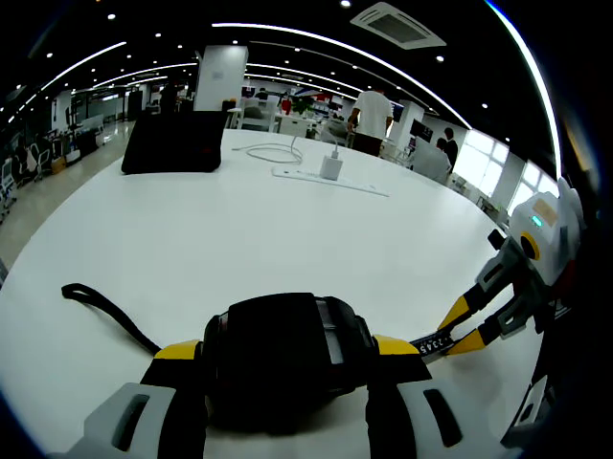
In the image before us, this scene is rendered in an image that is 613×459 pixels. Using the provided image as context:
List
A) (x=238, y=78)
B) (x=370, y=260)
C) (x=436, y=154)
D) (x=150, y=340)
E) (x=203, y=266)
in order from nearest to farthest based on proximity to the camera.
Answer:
(x=150, y=340), (x=203, y=266), (x=370, y=260), (x=436, y=154), (x=238, y=78)

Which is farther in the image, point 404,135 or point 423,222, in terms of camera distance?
point 404,135

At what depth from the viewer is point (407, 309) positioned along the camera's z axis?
191 millimetres

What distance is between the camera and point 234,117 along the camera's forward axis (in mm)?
2695

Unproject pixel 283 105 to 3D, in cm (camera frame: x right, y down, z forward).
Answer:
(-21.5, -269.6, 332.7)

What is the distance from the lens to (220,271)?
0.186 meters

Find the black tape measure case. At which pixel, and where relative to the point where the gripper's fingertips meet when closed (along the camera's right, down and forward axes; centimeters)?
(288, 359), offset (-0.5, -2.2, -5.9)

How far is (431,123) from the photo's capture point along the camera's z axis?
4.777m

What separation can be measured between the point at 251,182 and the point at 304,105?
3.727 meters

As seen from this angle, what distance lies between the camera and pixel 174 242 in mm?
200

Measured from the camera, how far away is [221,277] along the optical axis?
0.587ft

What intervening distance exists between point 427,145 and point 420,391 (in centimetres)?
169.8

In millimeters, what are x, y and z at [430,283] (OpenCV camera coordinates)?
(190, 56, 233)

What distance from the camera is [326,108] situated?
5250 millimetres

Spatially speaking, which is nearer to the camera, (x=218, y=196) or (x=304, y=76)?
(x=218, y=196)

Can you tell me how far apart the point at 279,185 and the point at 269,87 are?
671.0 cm

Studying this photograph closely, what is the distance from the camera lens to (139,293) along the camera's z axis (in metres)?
0.141

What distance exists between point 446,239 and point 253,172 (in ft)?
1.487
